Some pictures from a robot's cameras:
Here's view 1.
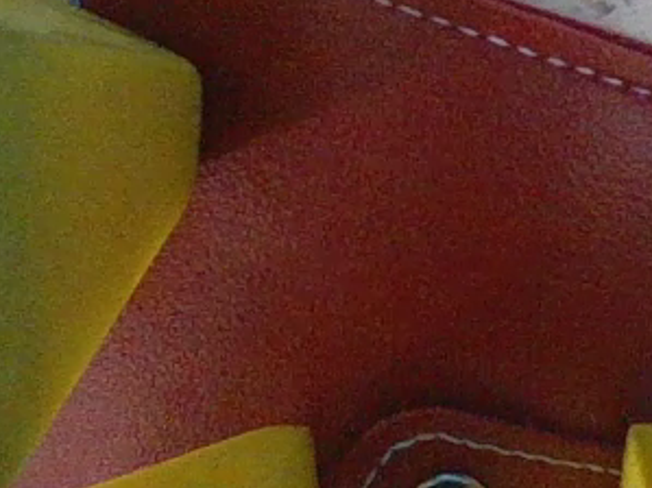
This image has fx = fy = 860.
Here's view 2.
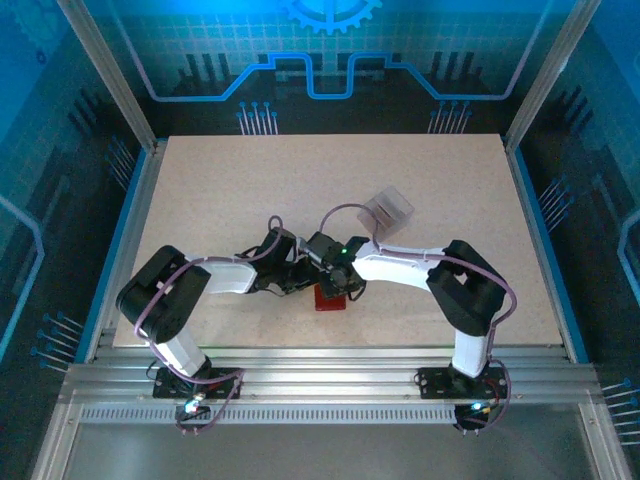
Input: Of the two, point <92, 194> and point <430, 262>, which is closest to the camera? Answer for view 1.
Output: Point <92, 194>
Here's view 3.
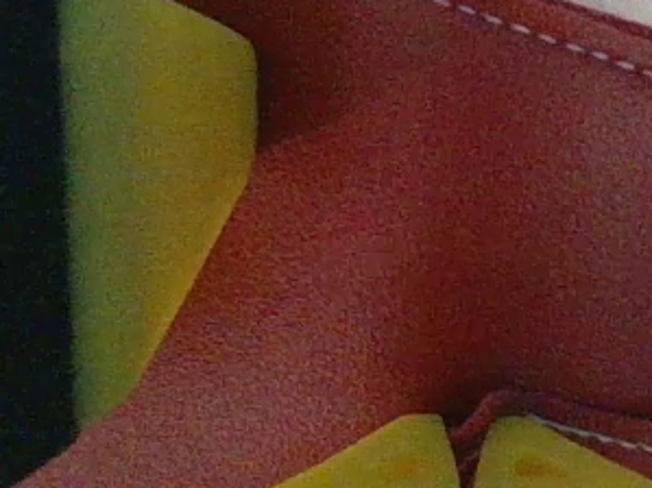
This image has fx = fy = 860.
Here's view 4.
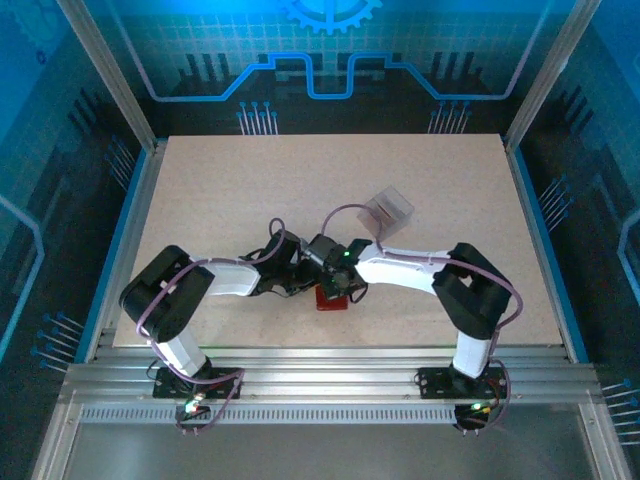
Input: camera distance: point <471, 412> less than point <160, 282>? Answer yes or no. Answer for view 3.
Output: No
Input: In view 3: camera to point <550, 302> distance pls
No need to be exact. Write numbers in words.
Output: Ten centimetres
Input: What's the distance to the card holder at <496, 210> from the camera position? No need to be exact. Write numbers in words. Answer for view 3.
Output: Nine centimetres
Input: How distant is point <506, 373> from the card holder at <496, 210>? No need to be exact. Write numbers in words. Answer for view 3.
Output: Two centimetres
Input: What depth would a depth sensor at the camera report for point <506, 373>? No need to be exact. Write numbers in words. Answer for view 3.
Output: Ten centimetres
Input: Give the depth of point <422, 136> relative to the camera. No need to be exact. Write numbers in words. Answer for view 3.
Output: Nine centimetres
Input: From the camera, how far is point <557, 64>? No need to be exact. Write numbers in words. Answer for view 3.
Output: Nine centimetres
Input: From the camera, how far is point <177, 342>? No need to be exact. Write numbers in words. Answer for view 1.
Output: Ten centimetres
